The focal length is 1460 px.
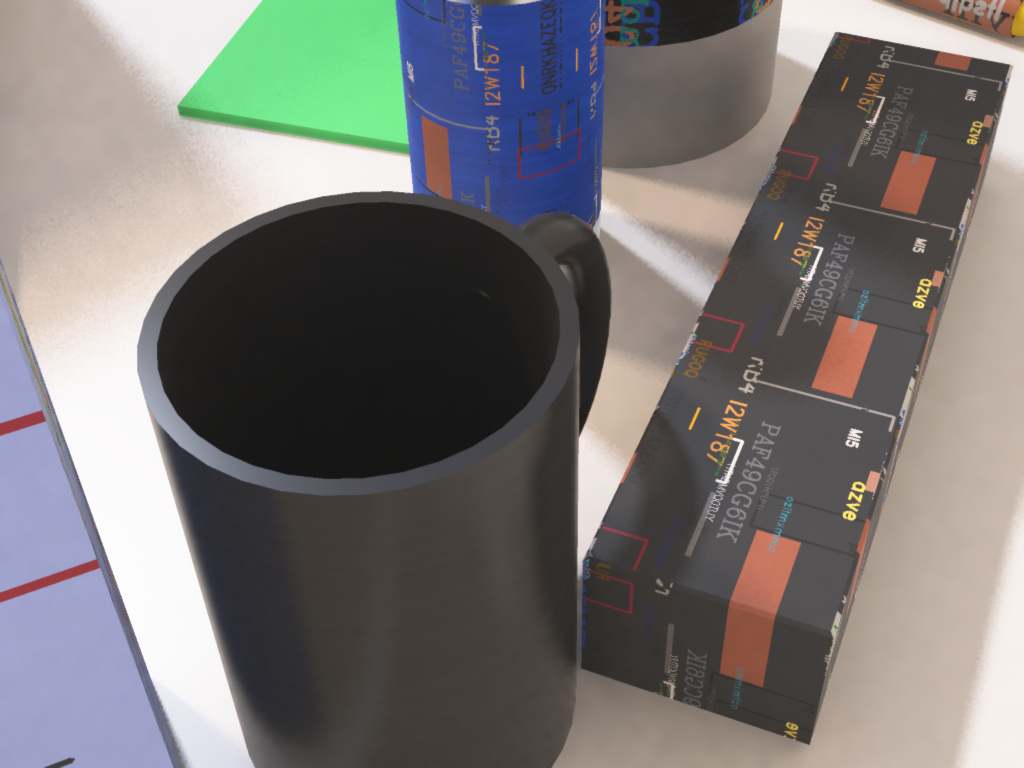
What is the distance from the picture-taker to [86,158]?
42.6 cm

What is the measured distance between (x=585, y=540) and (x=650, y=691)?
0.041 meters

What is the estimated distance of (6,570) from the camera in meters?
0.179

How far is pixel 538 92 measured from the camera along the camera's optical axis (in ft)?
1.084

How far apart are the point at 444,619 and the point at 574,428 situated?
0.117 feet

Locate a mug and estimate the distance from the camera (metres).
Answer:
(372, 385), 0.277 metres

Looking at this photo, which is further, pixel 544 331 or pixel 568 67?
pixel 568 67

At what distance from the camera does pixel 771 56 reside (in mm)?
419

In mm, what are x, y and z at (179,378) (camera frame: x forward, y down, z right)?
(236, -1, -54)

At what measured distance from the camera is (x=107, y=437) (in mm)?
347

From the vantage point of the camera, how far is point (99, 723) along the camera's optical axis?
0.206 m

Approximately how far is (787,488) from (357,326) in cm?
8.8

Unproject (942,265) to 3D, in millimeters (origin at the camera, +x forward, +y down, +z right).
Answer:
(327, -26, 96)

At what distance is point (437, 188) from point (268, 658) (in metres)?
0.152

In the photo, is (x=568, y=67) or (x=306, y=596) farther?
(x=568, y=67)

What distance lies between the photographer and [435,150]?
13.69 inches

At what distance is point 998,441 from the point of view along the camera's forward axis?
33.9 centimetres

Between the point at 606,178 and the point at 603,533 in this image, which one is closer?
the point at 603,533
